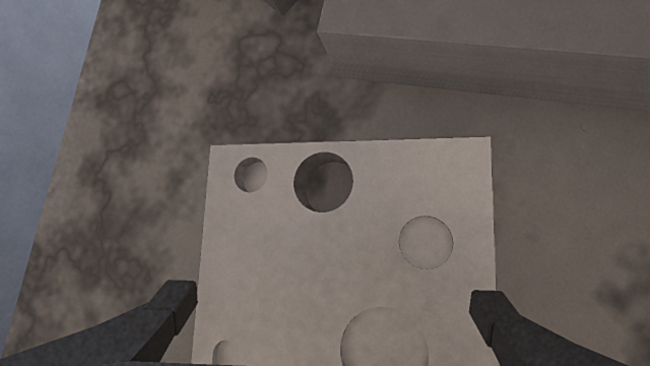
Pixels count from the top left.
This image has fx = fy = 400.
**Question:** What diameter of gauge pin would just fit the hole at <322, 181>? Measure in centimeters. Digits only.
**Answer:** 3.0

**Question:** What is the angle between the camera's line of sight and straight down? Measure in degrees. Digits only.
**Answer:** 17

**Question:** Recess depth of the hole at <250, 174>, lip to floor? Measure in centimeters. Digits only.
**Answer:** 1.1

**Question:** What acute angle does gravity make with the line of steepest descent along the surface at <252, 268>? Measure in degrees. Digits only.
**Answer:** 90

